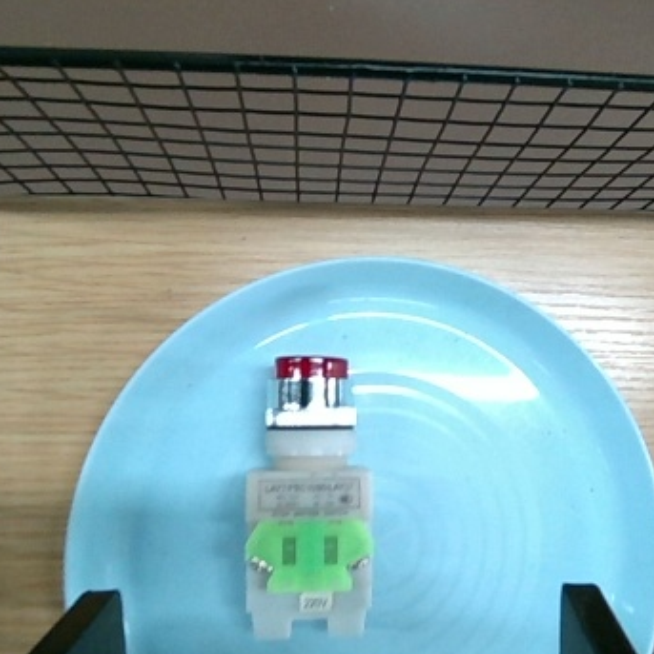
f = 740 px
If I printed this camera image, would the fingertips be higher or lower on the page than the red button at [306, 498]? lower
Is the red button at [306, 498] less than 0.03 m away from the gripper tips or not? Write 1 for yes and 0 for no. 0
